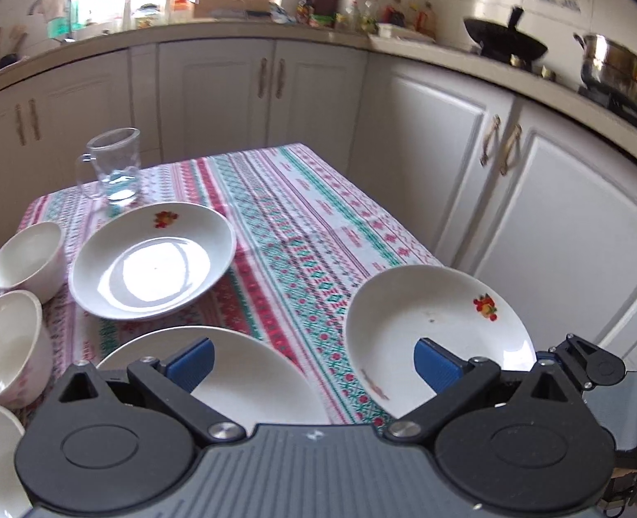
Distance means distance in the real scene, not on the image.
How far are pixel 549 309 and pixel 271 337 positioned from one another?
738 millimetres

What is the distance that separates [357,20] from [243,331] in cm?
137.7

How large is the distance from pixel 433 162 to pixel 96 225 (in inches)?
34.47

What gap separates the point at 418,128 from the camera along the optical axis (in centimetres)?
88.2

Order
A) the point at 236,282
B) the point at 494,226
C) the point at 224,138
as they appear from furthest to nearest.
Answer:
the point at 224,138 > the point at 494,226 > the point at 236,282

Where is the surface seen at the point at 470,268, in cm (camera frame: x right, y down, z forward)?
(45.5, 2.5, 84.3)

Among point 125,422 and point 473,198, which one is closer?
point 125,422

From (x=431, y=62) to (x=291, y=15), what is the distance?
2.673 feet

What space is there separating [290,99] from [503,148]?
2.340 ft

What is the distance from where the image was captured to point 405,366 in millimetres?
240

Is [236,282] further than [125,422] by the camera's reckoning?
Yes

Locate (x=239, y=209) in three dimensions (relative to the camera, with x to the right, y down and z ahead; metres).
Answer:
(-0.106, -0.066, 0.398)

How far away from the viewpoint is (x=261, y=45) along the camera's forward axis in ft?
2.621

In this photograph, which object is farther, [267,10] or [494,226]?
[267,10]

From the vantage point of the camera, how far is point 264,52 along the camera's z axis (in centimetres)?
82.1

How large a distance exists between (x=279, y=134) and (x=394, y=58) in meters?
0.498

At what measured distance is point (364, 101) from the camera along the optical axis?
3.522ft

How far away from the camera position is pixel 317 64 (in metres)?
0.924

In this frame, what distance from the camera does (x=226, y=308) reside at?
0.270m

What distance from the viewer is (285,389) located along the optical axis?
7.65 inches

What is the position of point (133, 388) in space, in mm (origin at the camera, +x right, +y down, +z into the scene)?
(-60, 42, 80)

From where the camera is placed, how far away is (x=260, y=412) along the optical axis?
19.3cm

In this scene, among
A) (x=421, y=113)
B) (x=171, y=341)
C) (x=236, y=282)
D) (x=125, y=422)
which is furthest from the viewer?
(x=421, y=113)
